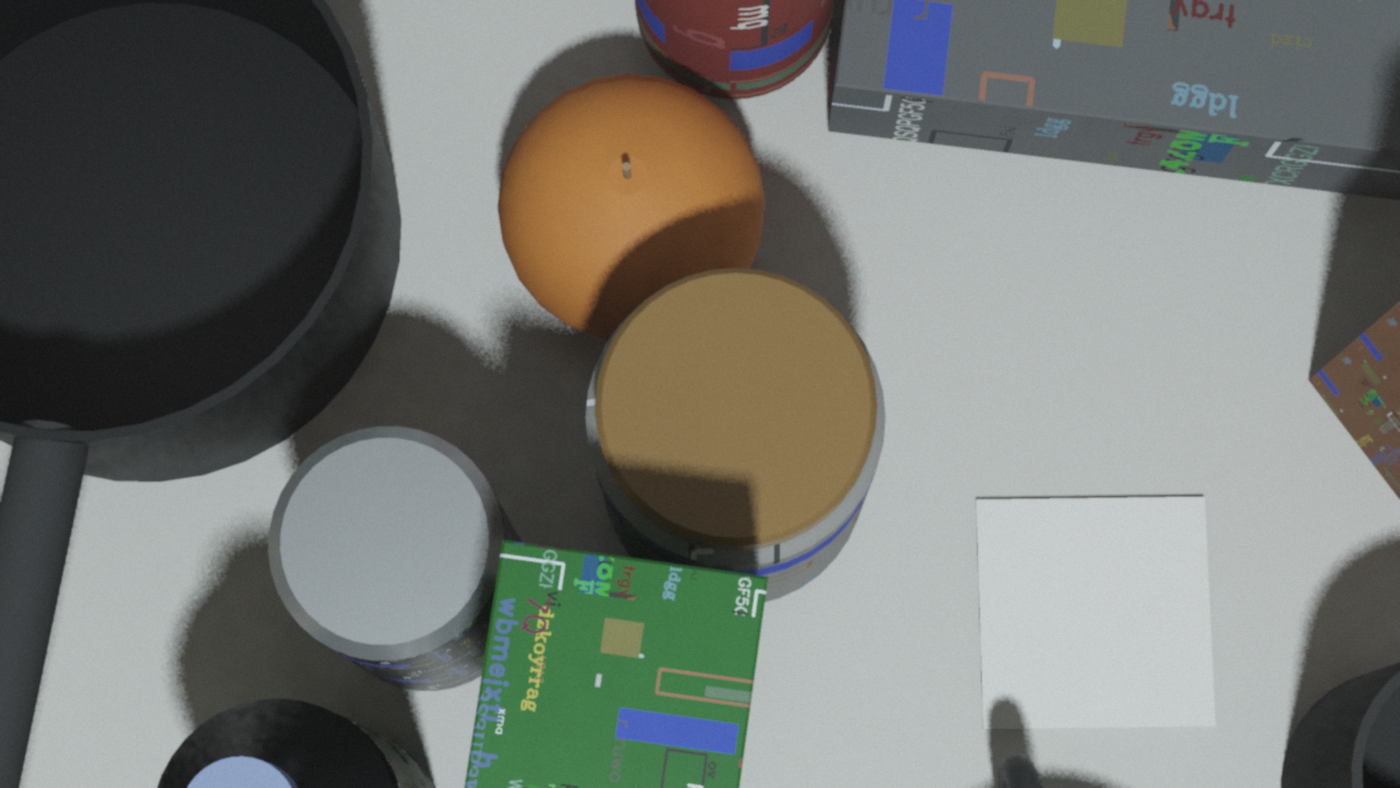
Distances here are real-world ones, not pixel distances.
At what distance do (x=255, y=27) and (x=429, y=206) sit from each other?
8.5 cm

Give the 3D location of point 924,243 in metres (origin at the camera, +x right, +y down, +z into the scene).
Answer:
(0.074, -0.050, 0.881)

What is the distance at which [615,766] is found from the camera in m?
0.649

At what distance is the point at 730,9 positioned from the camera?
0.795 m

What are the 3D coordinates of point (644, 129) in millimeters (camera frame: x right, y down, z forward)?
(-17, -80, 810)

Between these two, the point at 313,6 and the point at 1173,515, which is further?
the point at 1173,515

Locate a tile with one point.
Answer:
(1094,613)

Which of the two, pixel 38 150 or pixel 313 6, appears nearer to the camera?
pixel 313 6

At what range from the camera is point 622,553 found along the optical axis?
86.3 centimetres

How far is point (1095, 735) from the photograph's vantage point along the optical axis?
85.1 centimetres

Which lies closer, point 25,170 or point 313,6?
point 313,6

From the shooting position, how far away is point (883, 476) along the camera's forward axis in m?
0.867

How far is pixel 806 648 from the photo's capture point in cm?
85.7

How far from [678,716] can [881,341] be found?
252 millimetres

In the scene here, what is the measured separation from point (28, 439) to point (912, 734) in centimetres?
29.0

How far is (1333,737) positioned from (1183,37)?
8.75 inches

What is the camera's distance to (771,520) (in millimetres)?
730

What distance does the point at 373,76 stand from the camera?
89.3 centimetres
